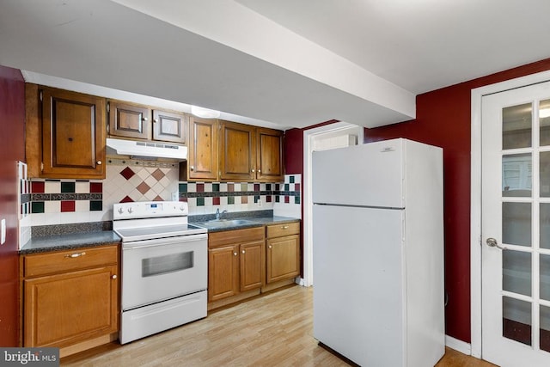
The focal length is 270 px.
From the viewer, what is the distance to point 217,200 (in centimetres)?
350

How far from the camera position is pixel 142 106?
2.65m

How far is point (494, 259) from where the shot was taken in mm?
1991

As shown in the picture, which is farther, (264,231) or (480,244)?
(264,231)

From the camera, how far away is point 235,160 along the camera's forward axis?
3314mm

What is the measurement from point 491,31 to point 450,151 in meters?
0.98

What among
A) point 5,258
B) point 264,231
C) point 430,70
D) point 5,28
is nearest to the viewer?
point 5,28

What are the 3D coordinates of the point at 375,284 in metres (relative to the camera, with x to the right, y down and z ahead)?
(0.68, 0.68, 1.82)

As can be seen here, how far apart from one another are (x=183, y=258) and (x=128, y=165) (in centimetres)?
115

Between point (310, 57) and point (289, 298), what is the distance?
105 inches

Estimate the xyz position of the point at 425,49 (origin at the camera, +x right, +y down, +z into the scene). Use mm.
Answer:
(917, -815, 1626)

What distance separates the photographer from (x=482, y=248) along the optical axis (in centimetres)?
204

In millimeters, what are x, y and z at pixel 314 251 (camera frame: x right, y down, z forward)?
(337, 585, 2305)

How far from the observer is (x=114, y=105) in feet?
8.16

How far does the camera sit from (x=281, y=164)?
12.4 feet

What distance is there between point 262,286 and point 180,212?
1.32 m

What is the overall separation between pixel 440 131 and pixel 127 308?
3023mm

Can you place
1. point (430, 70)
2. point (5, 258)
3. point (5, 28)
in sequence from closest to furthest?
1. point (5, 28)
2. point (5, 258)
3. point (430, 70)

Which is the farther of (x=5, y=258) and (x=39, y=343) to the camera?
(x=39, y=343)

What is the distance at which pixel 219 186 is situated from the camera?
351 centimetres

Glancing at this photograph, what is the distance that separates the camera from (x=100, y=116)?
2402 mm

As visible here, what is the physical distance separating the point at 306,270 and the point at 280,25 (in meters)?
2.93

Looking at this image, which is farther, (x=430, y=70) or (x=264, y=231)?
(x=264, y=231)
